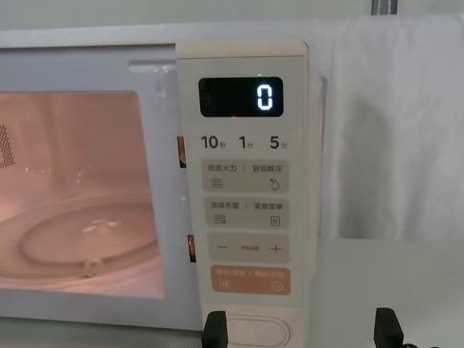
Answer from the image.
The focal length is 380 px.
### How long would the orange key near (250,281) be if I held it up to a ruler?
0.058 m

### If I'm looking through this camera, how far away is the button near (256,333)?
0.291 m

